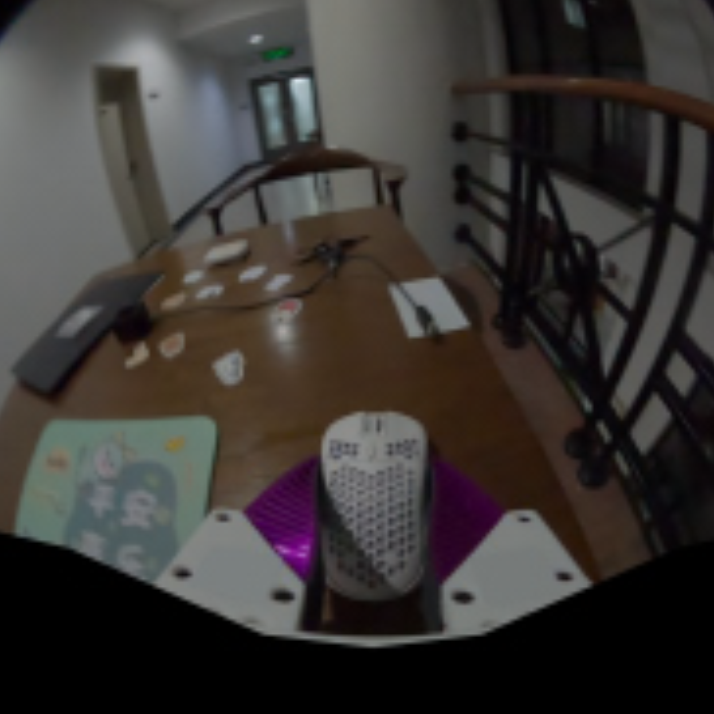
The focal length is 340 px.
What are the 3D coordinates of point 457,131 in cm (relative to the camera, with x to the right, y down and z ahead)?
(41.8, -95.6, 118.6)

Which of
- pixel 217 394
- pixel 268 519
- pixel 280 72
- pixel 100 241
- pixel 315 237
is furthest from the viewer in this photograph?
pixel 280 72

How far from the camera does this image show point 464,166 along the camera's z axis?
1306 millimetres

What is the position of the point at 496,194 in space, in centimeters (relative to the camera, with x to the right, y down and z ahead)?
(50.6, -59.1, 108.0)

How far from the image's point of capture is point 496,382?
264 mm

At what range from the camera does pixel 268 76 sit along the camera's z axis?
15.120 ft

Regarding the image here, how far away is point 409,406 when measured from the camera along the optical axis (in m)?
0.259

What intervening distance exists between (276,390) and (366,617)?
19.7 cm

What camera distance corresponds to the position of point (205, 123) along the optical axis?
12.859ft

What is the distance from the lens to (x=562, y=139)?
3.255 meters

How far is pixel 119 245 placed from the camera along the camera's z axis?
2.248 meters

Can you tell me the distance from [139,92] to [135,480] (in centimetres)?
388.0

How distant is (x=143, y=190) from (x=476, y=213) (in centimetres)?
335.1

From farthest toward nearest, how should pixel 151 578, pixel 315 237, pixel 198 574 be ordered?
pixel 315 237 > pixel 151 578 > pixel 198 574

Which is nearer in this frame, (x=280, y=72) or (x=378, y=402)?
(x=378, y=402)

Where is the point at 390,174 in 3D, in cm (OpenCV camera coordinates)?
(9.4, -53.7, 91.0)

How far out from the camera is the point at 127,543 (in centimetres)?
17.8

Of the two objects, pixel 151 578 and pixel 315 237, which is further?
pixel 315 237

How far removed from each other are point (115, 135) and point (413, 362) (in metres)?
3.737

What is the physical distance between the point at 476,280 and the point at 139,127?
3.535m

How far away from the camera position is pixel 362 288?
1.310 ft

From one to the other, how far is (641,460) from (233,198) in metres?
1.412

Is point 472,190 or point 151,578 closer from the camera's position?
point 151,578
